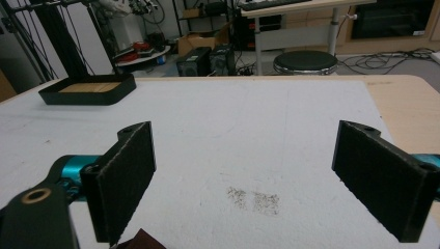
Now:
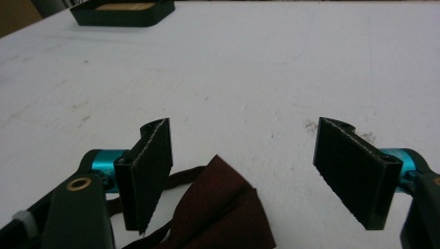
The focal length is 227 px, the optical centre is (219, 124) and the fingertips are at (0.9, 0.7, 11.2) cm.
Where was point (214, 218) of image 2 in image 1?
out of view
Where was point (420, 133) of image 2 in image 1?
[311, 191]
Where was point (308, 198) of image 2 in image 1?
out of view
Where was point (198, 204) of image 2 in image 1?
out of view
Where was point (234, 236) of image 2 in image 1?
out of view
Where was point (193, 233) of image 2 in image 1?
out of view
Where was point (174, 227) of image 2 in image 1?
out of view
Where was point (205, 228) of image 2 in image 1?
out of view
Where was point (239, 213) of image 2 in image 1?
out of view
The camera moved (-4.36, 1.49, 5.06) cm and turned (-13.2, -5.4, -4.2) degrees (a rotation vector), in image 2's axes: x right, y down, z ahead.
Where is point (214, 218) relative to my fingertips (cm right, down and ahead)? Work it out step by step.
In image 1: out of view, so can't triangulate
Depth: about 12.9 cm
Right of the camera = (x - centre x) * depth / focal length = (214 - 219) * 12.9 / 227 = -0.3 cm
Down from the camera = (y - centre y) * depth / focal length = (218 - 124) * 12.9 / 227 = 5.3 cm
From the fingertips = (right, down, depth) - fingertips = (-0.3, 5.3, 12.9) - (0.9, 0.7, 11.2) = (-1.2, 4.6, 1.7) cm
Is that point where the fingertips would close? no
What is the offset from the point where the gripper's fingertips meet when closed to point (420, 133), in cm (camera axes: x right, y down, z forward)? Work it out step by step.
In image 1: (311, 191)
Lens distortion: small
With the camera's turn undone = (311, 191) rotated by (13.2, 5.4, 4.2) degrees = (329, 146)
Disparity in x = 329 - 420 = -91 px
Pixels from centre = 329 - 219 = 110 px
Depth = (focal length * move right - pixels from centre * move ahead) / disparity = (227 * (-4.36) - 110 * 5.06) / (-91) = (-989.72 - 556.6) / (-91) = -1546.32 / (-91) = 17.0 cm
Right of the camera = (x - centre x) * depth / focal length = (420 - 219) * 17.0 / 227 = 15.1 cm
Down from the camera = (y - centre y) * depth / focal length = (133 - 124) * 17.0 / 227 = 0.7 cm
From the fingertips = (right, down, depth) - fingertips = (15.1, 0.7, 17.0) - (0.9, 0.7, 11.2) = (14.2, 0.0, 5.8) cm
Is that point where the fingertips would close? no
